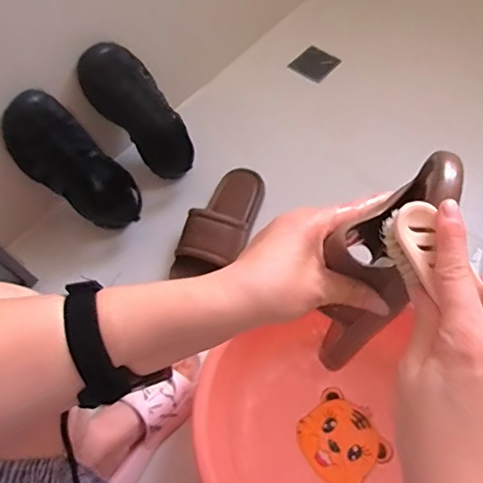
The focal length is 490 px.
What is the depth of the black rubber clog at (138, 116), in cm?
91.1
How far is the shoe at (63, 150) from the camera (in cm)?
85.4
